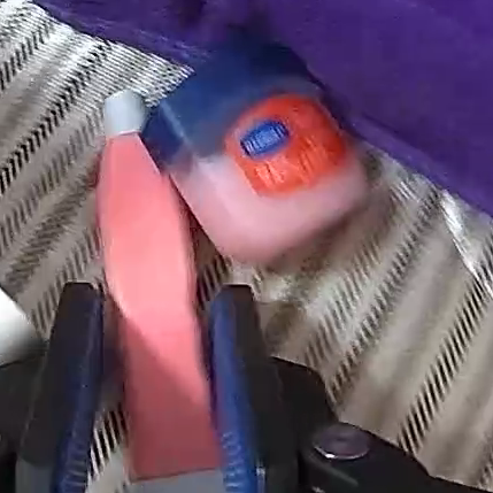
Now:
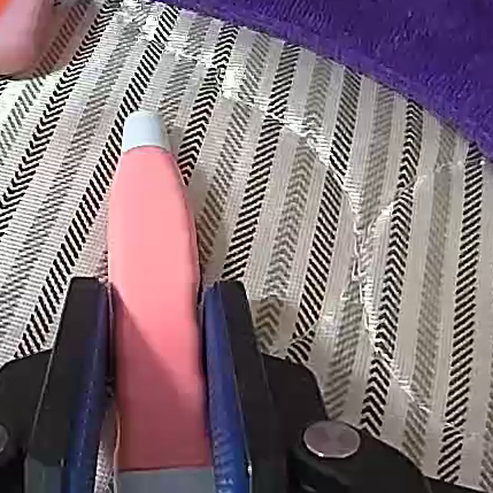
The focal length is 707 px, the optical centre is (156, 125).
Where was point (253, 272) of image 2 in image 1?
out of view
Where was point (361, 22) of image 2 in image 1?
out of view
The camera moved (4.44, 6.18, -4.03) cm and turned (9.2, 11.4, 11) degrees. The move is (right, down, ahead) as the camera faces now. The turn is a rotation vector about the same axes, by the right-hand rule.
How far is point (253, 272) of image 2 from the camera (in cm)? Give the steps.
Same point in image 1: out of view, so can't triangulate
Depth ~ 13.3 cm
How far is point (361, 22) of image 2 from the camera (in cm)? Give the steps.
Same point in image 1: out of view, so can't triangulate
Depth ~ 15.8 cm
